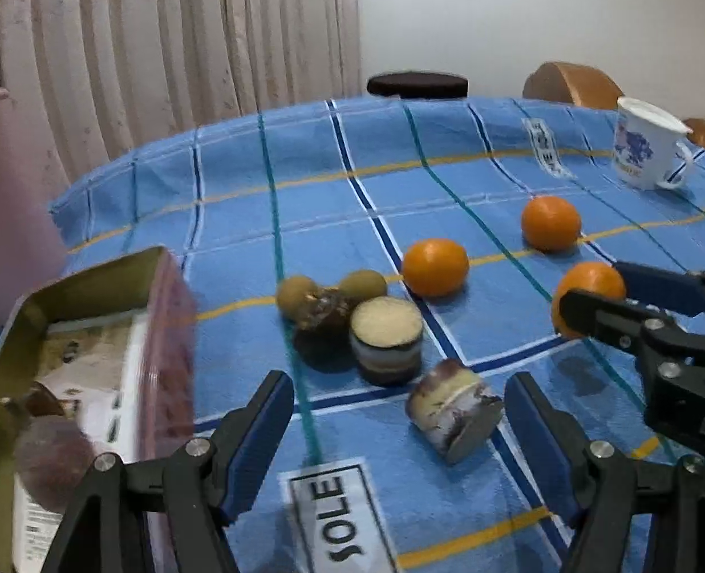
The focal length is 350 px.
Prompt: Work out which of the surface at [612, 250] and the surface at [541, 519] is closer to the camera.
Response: surface at [541, 519]

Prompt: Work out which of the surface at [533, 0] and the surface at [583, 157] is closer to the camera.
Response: surface at [583, 157]

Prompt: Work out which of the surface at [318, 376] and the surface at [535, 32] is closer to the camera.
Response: surface at [318, 376]

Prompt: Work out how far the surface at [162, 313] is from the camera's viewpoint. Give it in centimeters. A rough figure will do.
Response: 16

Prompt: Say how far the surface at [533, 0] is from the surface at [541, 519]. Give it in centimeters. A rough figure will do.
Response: 271

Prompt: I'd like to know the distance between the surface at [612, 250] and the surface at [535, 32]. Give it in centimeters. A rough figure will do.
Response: 248

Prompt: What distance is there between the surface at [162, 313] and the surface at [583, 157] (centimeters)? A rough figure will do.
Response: 46

